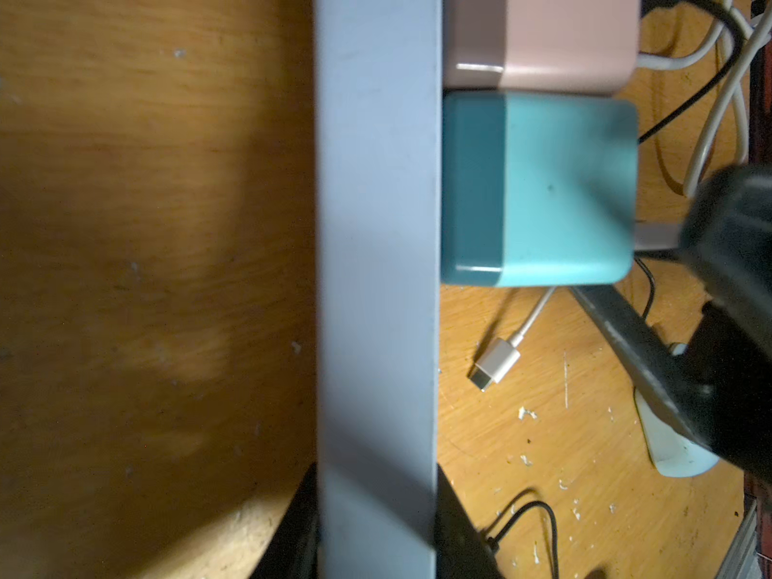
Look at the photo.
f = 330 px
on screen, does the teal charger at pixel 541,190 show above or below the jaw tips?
above
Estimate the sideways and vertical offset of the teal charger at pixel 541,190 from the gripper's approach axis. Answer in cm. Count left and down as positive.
-3.6, -7.5
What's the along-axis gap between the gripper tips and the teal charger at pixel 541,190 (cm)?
0.7
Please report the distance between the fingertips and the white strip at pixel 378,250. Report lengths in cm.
6.6
